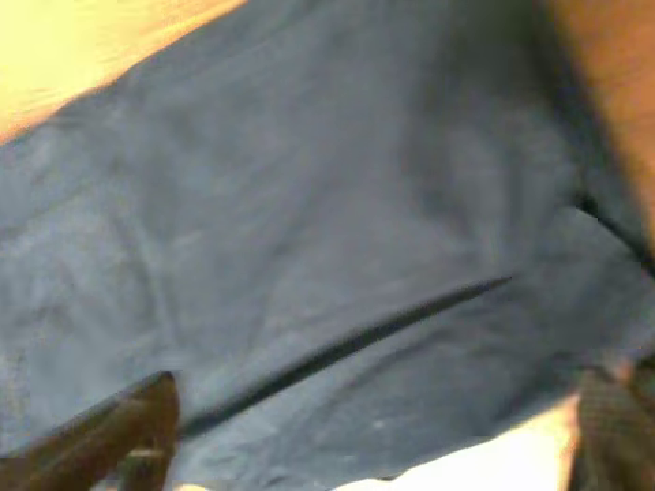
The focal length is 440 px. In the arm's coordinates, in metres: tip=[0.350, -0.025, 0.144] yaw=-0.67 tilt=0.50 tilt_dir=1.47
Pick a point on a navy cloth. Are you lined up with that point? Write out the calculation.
Navy cloth: pixel (299, 246)
Going straight down, the gripper lands at: (456, 305)
Gap right in the picture ~ -0.094 m
Gap up in the picture ~ 0.032 m
Picture right, in the arm's axes = (cos(yaw), sin(yaw)) = (cos(-0.67), sin(-0.67)) = (0.784, -0.621)
Picture up, in the arm's axes = (-sin(yaw), cos(yaw)) = (0.621, 0.784)
Move = gap right * picture right + gap up * picture up = -0.094 * (0.784, -0.621) + 0.032 * (0.621, 0.784) = (-0.054, 0.083) m
New position = tip + move = (0.350, -0.025) + (-0.054, 0.083) = (0.296, 0.058) m
Distance to move = sqrt((-0.054)**2 + 0.083**2) = 0.099 m
Lined up (within 0.02 m)? 0.099 >= 0.02, so no
